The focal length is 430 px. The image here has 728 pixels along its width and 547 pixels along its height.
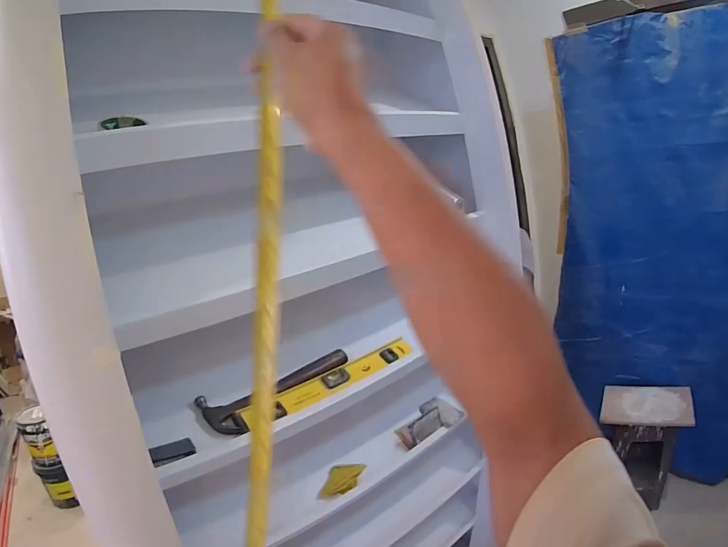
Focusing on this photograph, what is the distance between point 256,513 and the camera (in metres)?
0.30

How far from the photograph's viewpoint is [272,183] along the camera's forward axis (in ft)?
0.99

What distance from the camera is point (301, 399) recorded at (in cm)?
79.7

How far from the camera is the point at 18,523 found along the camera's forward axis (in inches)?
62.64

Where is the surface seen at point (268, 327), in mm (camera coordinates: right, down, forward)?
(-67, 38, 301)

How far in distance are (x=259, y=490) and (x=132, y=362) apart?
0.55 m

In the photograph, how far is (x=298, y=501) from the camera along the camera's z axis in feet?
2.73

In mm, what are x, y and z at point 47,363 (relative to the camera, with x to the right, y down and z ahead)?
(-377, 121, 416)

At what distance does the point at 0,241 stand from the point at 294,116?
1.317 feet

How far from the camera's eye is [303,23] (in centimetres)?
28.3

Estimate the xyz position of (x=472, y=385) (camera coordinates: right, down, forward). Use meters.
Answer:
(0.071, 0.069, 0.262)

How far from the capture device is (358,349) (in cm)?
94.2

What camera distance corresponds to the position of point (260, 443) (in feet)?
0.98

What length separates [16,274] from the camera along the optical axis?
388mm
